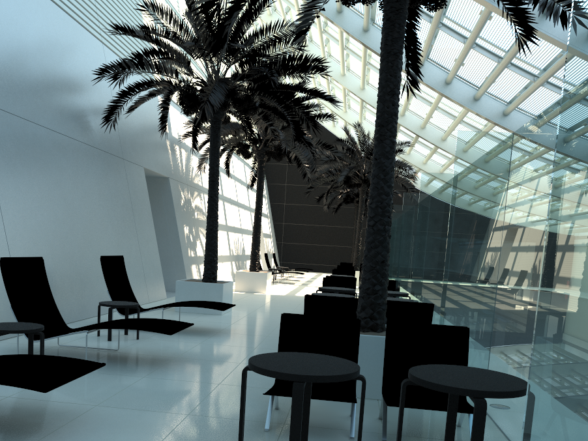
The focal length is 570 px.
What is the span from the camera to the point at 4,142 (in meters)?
8.51

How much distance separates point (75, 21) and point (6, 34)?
2.97 meters

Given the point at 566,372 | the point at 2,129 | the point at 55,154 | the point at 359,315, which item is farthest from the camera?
the point at 55,154

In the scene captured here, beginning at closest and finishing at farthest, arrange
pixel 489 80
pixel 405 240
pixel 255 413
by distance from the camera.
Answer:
pixel 255 413
pixel 405 240
pixel 489 80

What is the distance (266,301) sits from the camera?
14923 mm

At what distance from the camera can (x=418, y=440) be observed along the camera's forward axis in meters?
4.32

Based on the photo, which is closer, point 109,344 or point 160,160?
point 109,344

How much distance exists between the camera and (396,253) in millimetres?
13961

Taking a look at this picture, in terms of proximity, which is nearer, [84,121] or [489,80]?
[84,121]

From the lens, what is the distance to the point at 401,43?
6.24m

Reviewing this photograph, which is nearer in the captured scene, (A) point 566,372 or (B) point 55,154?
(A) point 566,372

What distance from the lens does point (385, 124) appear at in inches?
243

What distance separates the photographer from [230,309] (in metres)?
12.3

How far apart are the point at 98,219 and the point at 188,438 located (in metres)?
7.88

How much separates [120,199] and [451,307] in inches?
348

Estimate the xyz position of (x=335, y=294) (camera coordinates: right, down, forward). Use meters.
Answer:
(0.65, 1.17, 8.92)

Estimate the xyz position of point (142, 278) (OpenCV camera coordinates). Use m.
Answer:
(-3.43, 1.30, 12.76)

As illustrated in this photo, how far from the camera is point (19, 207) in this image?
27.9 feet

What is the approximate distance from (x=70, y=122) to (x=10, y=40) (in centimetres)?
179

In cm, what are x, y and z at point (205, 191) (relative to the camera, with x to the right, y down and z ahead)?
(-310, -97, 2030)

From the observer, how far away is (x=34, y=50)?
33.0ft

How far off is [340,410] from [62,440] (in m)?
2.41

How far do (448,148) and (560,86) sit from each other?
30.0 ft
